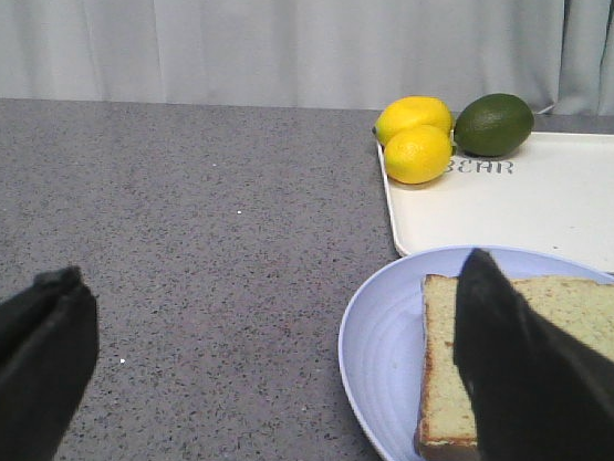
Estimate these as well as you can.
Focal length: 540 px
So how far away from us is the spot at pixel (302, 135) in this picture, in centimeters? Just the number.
65.7

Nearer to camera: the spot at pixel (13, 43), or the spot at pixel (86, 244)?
spot at pixel (86, 244)

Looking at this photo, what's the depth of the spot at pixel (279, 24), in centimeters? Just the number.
67.8

